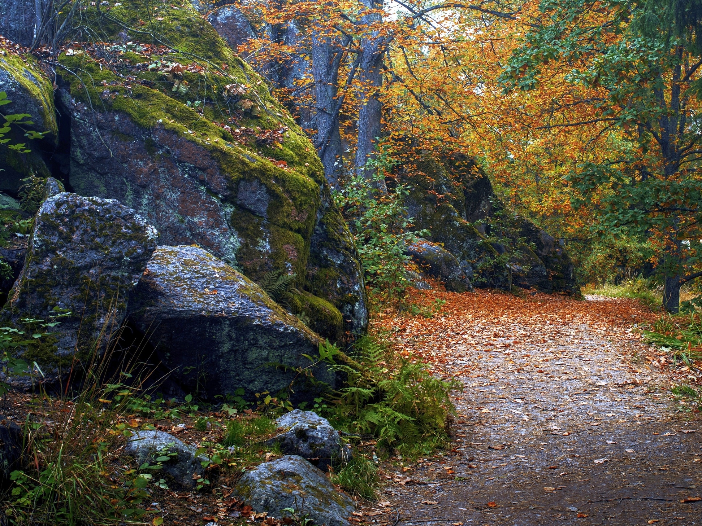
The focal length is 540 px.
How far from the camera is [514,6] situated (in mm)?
13408

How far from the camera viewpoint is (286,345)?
4879mm

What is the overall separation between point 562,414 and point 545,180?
18.2m

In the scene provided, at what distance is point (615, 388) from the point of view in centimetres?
618

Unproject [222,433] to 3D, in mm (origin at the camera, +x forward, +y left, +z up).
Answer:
(4170, 997, -1318)

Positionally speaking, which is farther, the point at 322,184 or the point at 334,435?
the point at 322,184

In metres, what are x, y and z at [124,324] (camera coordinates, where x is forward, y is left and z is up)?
(4.37, 1.84, -0.50)

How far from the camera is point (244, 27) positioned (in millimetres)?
15926

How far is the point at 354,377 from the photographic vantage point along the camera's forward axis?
5.22 metres

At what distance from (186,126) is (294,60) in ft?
31.0

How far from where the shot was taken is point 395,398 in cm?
510

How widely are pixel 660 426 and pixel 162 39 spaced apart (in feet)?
26.3

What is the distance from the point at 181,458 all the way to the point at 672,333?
717 centimetres

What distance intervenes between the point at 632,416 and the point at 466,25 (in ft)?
36.5

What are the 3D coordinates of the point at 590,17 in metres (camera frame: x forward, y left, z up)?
(11.73, -5.20, 5.34)

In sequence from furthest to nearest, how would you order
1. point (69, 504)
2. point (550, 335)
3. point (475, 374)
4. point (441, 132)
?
1. point (441, 132)
2. point (550, 335)
3. point (475, 374)
4. point (69, 504)

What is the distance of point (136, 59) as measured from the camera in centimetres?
753

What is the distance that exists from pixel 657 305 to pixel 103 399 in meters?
15.9

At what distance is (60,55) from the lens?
23.3 ft

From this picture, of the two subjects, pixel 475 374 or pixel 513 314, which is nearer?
pixel 475 374

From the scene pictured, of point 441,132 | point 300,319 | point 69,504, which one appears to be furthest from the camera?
point 441,132

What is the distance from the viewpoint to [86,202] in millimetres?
4448
